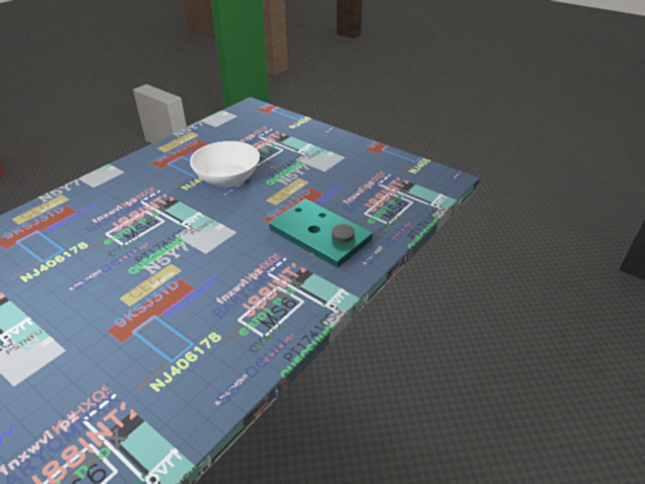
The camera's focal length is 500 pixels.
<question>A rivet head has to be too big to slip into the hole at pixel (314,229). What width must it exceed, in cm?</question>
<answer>2.3 centimeters</answer>
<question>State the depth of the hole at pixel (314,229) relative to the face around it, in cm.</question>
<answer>1.3 centimeters</answer>
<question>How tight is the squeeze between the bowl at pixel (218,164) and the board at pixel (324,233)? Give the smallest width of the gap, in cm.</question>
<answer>12.8 centimeters</answer>
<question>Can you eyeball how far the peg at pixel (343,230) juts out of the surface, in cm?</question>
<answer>1.0 centimeters</answer>
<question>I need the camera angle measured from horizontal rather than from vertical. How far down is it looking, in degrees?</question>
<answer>40 degrees</answer>
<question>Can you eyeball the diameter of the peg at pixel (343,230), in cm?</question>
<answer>4.0 centimeters</answer>
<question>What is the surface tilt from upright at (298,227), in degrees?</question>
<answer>90 degrees</answer>
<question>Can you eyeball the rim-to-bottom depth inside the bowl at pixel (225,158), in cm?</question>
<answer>4.0 centimeters</answer>
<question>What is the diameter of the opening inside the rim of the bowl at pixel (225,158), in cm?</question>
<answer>13.5 centimeters</answer>
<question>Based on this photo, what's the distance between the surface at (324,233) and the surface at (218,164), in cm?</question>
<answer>33.6 centimeters</answer>
